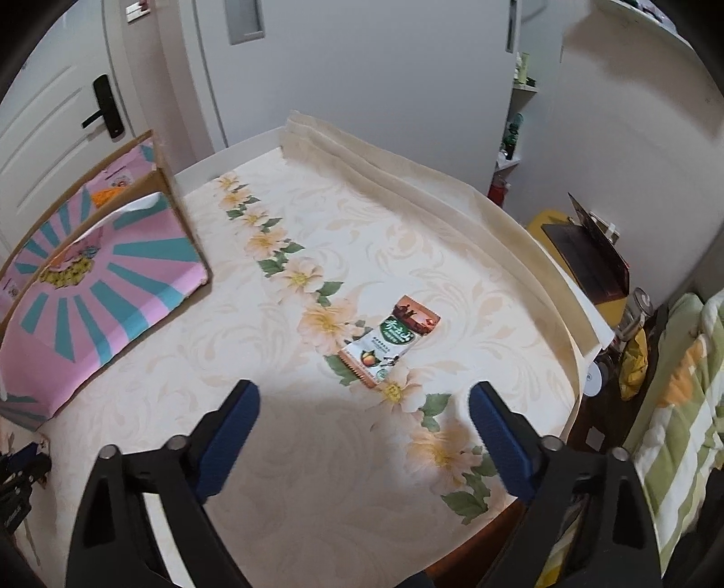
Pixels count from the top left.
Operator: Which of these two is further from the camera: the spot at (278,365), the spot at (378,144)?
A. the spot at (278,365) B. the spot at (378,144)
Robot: B.
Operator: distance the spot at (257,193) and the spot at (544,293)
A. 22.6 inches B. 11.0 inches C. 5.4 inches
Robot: B.
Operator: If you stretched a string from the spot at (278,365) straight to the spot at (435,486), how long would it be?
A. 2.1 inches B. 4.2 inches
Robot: B.
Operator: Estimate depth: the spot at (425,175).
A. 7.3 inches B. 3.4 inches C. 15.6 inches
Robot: A.
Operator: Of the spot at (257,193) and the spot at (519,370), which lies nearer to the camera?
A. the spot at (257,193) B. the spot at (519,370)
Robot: B.
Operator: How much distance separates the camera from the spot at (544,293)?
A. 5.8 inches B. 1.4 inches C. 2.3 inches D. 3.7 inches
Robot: A.
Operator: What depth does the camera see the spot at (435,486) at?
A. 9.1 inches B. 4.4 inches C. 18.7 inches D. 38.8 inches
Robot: B.
